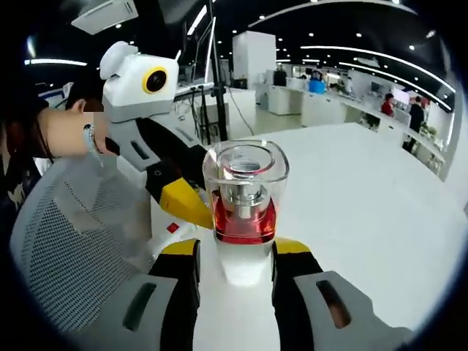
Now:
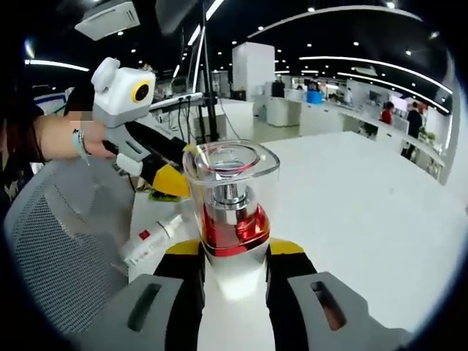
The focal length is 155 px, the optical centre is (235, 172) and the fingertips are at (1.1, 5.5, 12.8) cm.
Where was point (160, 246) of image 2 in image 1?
[187, 237]
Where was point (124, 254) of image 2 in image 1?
[151, 249]
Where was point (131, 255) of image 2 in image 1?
[158, 249]
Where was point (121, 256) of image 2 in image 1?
[148, 251]
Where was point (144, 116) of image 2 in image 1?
[164, 114]
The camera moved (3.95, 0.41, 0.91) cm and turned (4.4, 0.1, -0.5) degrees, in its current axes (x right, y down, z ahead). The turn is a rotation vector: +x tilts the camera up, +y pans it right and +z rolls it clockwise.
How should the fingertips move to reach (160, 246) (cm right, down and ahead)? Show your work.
Match in image 1: (187, 237)
Lens distortion: too large to triangulate
Depth by eye ≈ 19.7 cm
Right of the camera ≈ -11.4 cm
Down from the camera ≈ 11.2 cm
Offset = (right, down, depth) − fingertips = (-11.4, 11.2, 19.7) − (1.1, 5.5, 12.8) = (-12.5, 5.7, 6.9) cm
Between the fingers? no
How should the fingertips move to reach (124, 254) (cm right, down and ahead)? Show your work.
Match in image 1: (151, 249)
Lens distortion: too large to triangulate
Depth by eye ≈ 14.8 cm
Right of the camera ≈ -15.1 cm
Down from the camera ≈ 11.2 cm
Offset = (right, down, depth) − fingertips = (-15.1, 11.2, 14.8) − (1.1, 5.5, 12.8) = (-16.2, 5.7, 2.0) cm
Between the fingers? no
